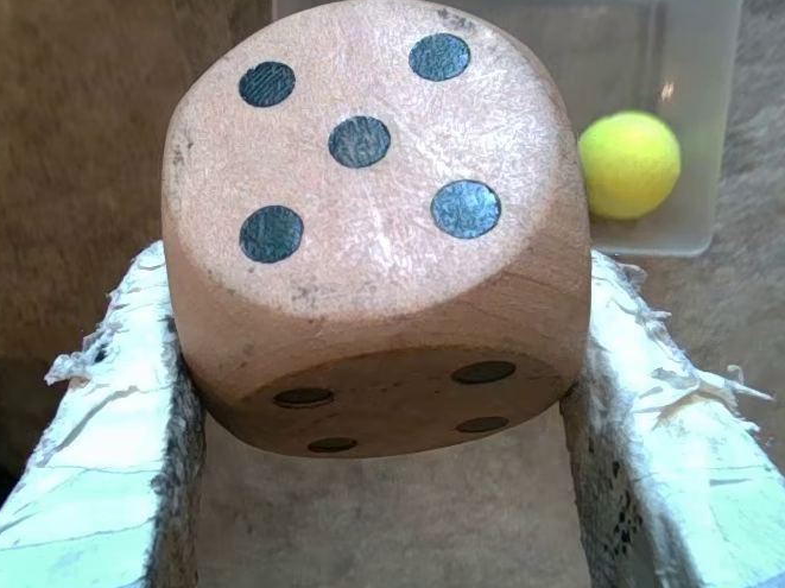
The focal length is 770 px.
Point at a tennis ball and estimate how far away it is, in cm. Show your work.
Position in the image: (630, 150)
Edge pixels: (623, 111), (640, 216)
Span in pixels = √((640 - 623)² + (216 - 111)²) = 106 px
True span ≈ 6.6 cm
Distance = focal length · true span / span in pixels = 770 · 6.6 / 106 = 47.9 cm
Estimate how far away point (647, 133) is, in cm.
46.5
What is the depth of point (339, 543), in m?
0.58
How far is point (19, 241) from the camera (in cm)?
54.3
